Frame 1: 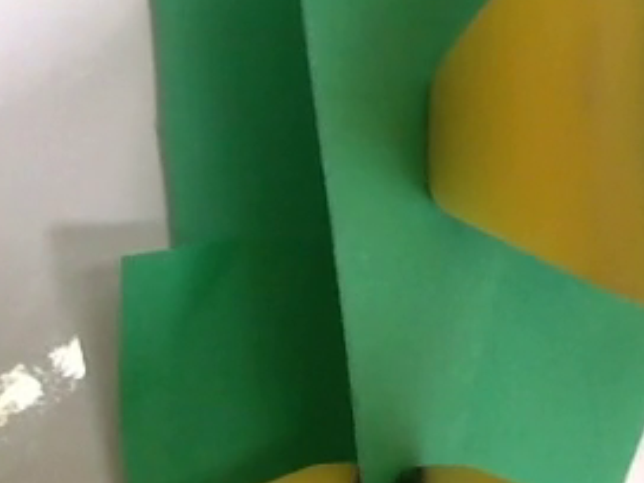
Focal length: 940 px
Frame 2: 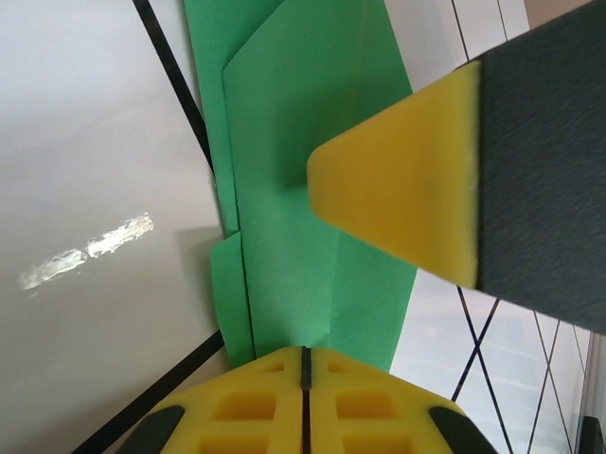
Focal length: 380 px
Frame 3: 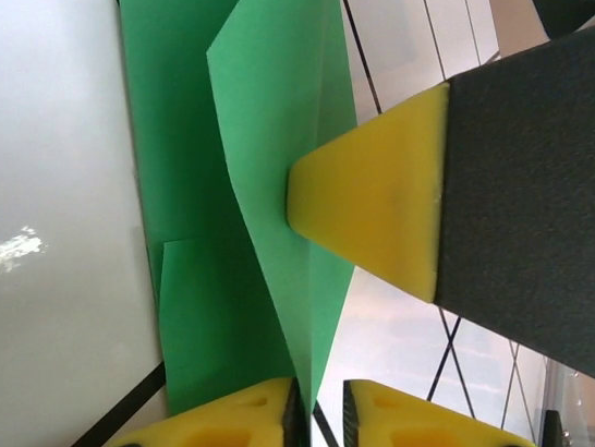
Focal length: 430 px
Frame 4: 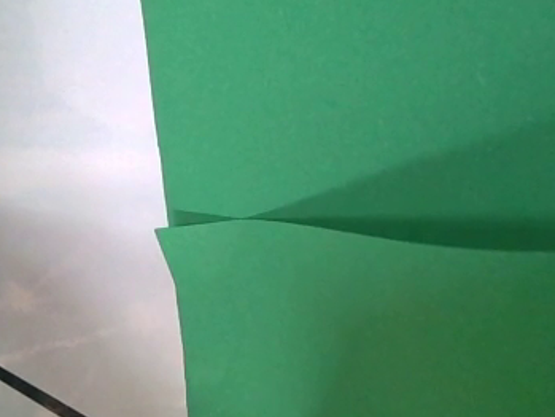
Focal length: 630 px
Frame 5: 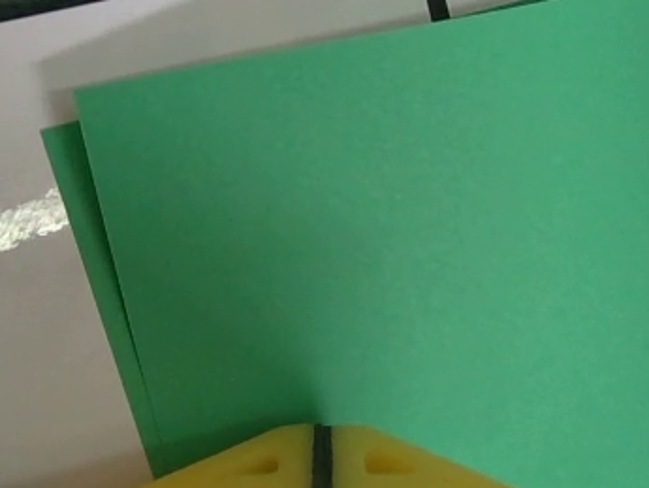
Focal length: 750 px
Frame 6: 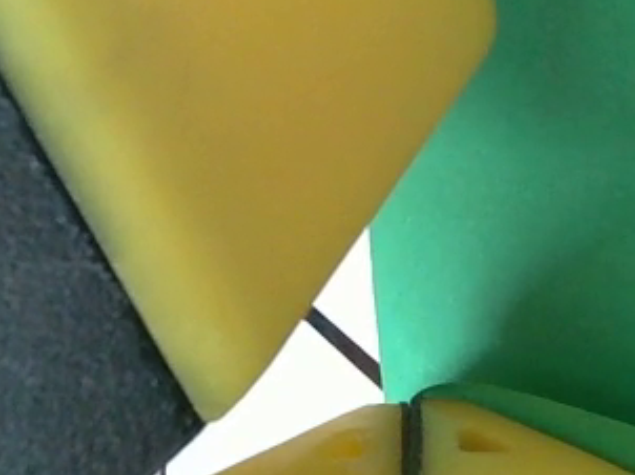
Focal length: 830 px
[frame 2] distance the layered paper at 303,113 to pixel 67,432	0.09 m
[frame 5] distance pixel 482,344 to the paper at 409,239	0.02 m
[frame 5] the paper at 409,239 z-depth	0.10 m
